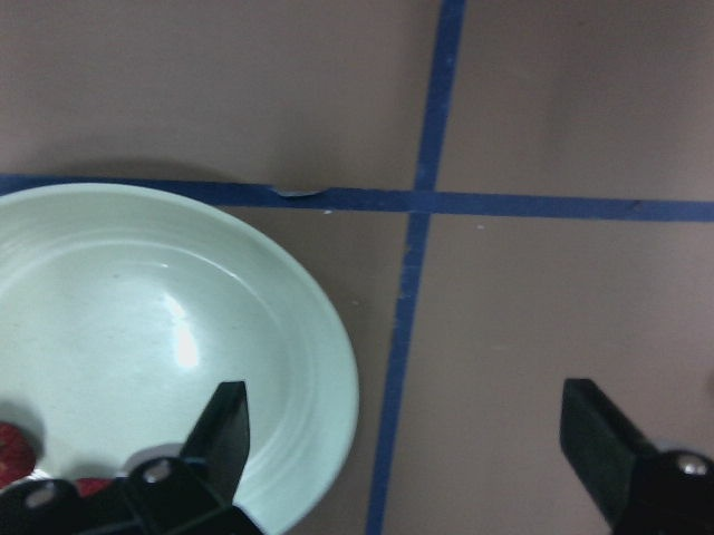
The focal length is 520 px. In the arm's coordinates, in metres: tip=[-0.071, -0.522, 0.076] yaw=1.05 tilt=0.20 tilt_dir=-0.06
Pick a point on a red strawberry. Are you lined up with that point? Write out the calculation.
Red strawberry: pixel (18, 457)
Spot straight below the gripper: (380, 293)
Error right in the image ≈ -0.154 m
Error up in the image ≈ -0.056 m
Image right, in the arm's axes = (cos(yaw), sin(yaw)) = (cos(1.05), sin(1.05)) = (0.498, 0.867)
Image up, in the arm's axes = (-sin(yaw), cos(yaw)) = (-0.867, 0.498)
Move = error right · image right + error up · image up = -0.154 · (0.498, 0.867) + (-0.056) · (-0.867, 0.498) = (-0.028, -0.161) m
Goal = tip + move = (-0.071, -0.522) + (-0.028, -0.161) = (-0.099, -0.683) m
Distance to move = √((-0.028)² + (-0.161)²) = 0.163 m
Lined up (within 0.02 m)? 0.163 ≥ 0.02, so no
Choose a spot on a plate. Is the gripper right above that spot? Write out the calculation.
Plate: pixel (145, 298)
Spot straight below the gripper: (380, 293)
Error right in the image ≈ -0.097 m
Error up in the image ≈ 0.006 m
Image right, in the arm's axes = (cos(yaw), sin(yaw)) = (cos(1.05), sin(1.05)) = (0.498, 0.867)
Image up, in the arm's axes = (-sin(yaw), cos(yaw)) = (-0.867, 0.498)
Move = error right · image right + error up · image up = -0.097 · (0.498, 0.867) + 0.006 · (-0.867, 0.498) = (-0.054, -0.081) m
Goal = tip + move = (-0.071, -0.522) + (-0.054, -0.081) = (-0.125, -0.603) m
Distance to move = √((-0.054)² + (-0.081)²) = 0.097 m
Lined up (within 0.02 m)? 0.097 ≥ 0.02, so no
